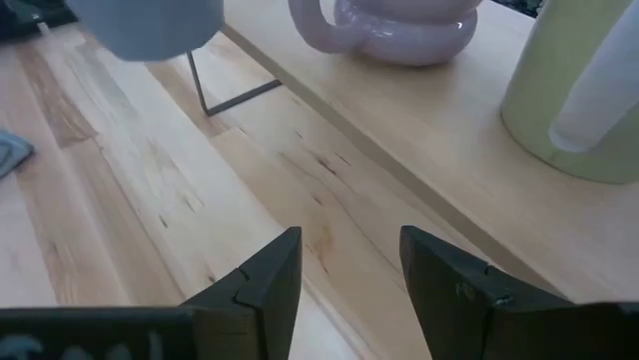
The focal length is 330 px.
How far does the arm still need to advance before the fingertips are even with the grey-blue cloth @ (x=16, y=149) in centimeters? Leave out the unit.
22.5
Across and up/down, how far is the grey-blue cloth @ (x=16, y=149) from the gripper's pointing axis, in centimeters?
32.3 to the left / 3.0 down
